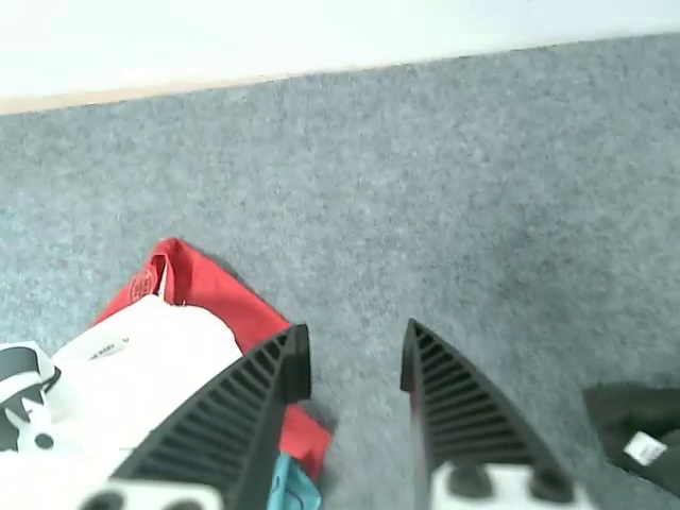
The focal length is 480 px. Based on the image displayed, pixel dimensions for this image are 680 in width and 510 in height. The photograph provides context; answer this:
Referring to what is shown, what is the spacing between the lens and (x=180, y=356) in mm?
318

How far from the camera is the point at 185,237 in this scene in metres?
0.403

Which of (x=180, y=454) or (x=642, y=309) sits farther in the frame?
(x=642, y=309)

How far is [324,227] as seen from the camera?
0.386 metres

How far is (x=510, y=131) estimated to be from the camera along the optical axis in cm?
39.0

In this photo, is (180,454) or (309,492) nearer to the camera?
(180,454)

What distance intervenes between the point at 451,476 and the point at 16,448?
10.90 inches

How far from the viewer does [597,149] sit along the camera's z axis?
1.221 feet

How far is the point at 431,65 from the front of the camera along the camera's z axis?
1.399 feet

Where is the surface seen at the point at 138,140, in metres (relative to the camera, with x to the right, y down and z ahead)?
(-0.186, -0.107, 0.448)

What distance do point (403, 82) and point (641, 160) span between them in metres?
0.199

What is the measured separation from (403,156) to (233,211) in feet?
0.491

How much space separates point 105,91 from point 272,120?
17.9 cm

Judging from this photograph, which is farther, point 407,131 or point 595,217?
point 407,131

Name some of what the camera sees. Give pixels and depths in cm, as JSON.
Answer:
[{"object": "white shirt", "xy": [126, 372], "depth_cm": 32.1}]

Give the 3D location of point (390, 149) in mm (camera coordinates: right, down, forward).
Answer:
(44, -90, 402)

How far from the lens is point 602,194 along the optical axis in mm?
359

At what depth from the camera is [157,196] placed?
42.2 cm
